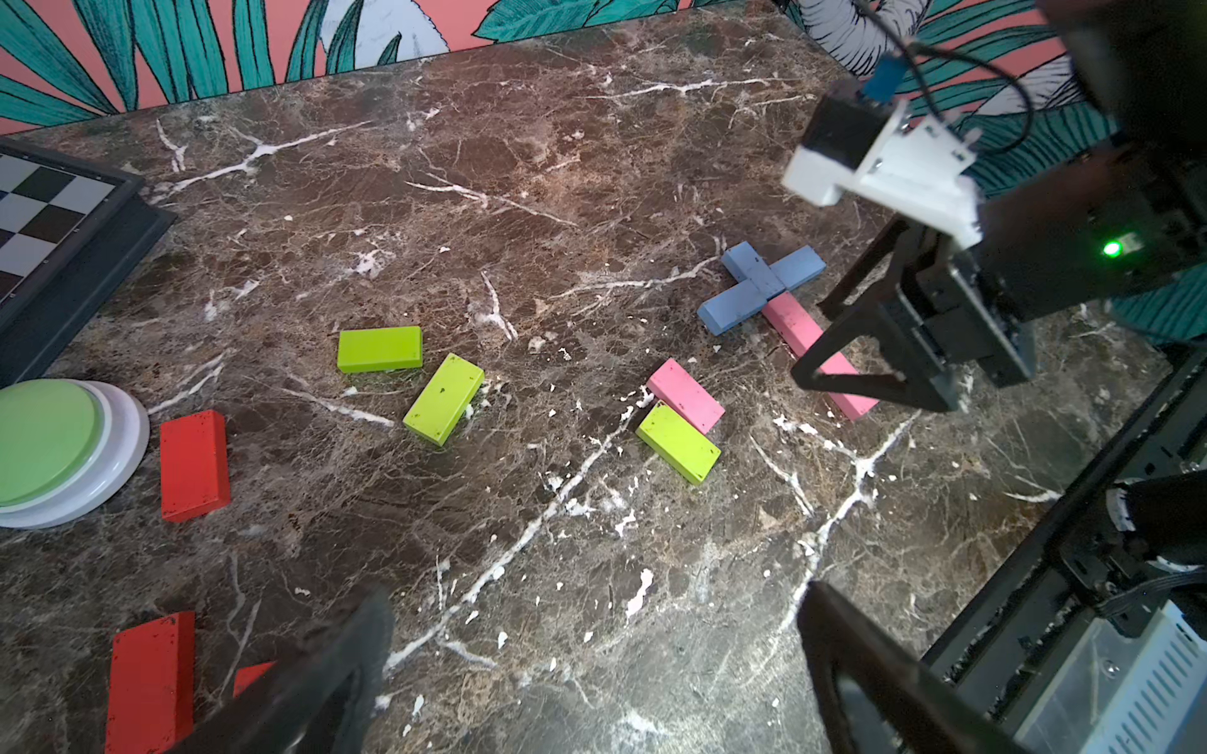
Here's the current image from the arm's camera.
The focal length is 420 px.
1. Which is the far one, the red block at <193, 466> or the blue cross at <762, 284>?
The blue cross sits farther back.
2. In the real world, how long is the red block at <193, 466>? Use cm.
It comes to about 6.3 centimetres.
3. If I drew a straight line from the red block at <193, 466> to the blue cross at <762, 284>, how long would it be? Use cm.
About 46.0 centimetres, straight-line.
